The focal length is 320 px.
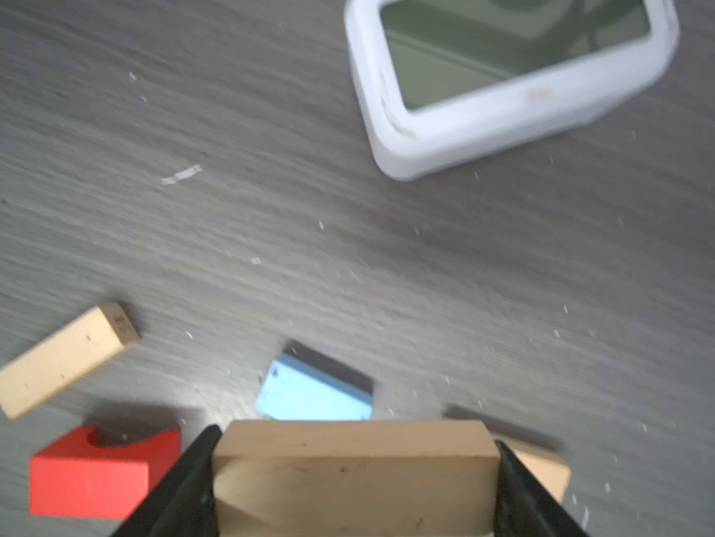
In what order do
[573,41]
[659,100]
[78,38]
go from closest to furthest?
[573,41] → [659,100] → [78,38]

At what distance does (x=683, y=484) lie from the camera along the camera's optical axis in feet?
0.584

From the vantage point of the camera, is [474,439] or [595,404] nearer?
[474,439]

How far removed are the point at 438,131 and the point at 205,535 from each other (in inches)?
5.72

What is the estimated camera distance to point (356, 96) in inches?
7.17

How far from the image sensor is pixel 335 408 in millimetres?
174

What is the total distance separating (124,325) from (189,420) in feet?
0.212

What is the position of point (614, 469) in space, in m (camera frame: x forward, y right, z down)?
(0.180, 0.156, 0.114)

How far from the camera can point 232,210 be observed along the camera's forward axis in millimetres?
190

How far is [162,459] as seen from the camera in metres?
0.182

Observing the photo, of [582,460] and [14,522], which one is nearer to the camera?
[582,460]

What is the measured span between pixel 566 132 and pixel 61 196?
295mm

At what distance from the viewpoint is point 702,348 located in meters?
0.174

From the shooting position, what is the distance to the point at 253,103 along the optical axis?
18.6 centimetres

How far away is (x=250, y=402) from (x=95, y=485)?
0.083m

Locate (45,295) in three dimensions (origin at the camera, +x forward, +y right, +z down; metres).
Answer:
(0.201, -0.187, 0.015)

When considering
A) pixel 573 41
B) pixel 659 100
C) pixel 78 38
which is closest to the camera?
pixel 573 41

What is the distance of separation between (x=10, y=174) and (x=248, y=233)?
0.471 feet

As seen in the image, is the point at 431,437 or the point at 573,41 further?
the point at 573,41

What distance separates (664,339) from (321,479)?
0.708 feet

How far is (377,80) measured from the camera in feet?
0.449

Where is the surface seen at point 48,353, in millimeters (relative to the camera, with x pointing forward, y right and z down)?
(185, -171, 44)

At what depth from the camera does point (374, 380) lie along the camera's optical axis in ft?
0.617
